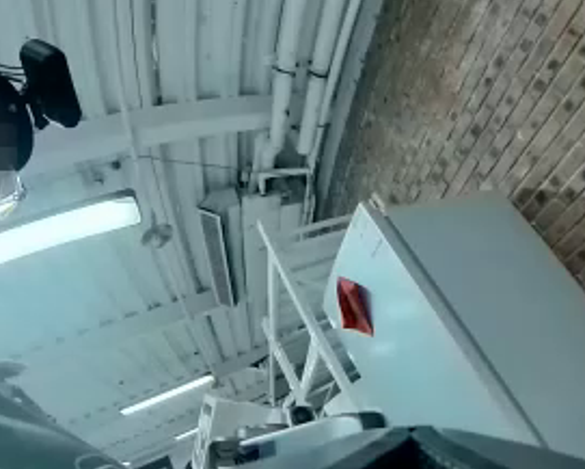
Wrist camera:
sensor-to-spot at pixel (180, 374) distance ... 12.8 feet.
more remote of the spot at pixel (411, 197) and the spot at pixel (225, 223) ... The spot at pixel (225, 223).
the spot at pixel (296, 158) vs the spot at pixel (286, 87) depth delta ... 1.6 feet.
the spot at pixel (357, 102) distance to camera ... 5.4 feet.
camera-to-spot at pixel (195, 24) distance ... 5.0 feet.
range the spot at pixel (195, 24) to the spot at pixel (180, 374) ... 12.0 feet.
